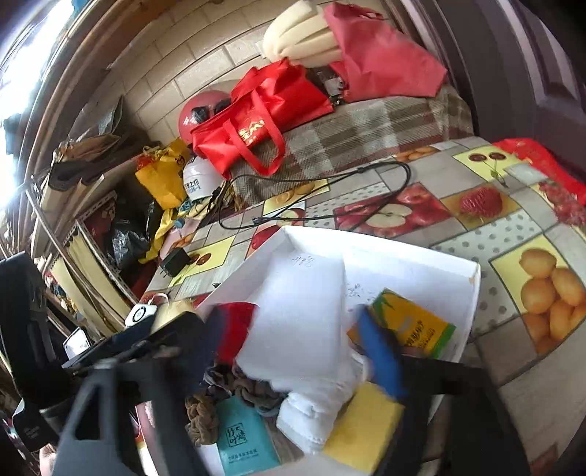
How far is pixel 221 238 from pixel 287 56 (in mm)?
509

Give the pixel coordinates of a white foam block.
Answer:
(304,311)

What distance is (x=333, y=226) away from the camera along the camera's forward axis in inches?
12.30

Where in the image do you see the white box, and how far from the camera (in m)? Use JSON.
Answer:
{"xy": [403, 253], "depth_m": 0.172}

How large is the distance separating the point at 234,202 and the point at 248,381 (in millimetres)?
603

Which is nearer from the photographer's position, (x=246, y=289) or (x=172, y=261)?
(x=246, y=289)

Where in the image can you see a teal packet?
(245,439)

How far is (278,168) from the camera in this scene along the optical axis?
532 millimetres

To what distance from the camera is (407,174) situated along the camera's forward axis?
324mm

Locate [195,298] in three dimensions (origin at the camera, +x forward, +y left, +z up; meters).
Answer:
(0.326, 0.151, -0.081)

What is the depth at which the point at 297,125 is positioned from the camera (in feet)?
1.644

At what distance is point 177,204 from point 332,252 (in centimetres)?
70.9

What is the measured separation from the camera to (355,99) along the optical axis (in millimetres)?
479

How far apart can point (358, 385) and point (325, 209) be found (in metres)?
0.287

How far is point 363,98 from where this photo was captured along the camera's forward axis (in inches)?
17.88

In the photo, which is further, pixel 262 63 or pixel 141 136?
pixel 141 136

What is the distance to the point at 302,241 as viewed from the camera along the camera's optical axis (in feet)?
0.887

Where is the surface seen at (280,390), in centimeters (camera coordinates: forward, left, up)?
(12.0, 0.7, -8.9)

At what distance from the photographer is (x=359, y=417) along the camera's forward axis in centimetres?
9.5

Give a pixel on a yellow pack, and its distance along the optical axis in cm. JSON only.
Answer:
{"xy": [414, 322], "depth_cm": 12.8}

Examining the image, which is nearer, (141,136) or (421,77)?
(421,77)

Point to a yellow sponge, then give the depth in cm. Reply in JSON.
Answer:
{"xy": [363, 428], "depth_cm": 8.9}
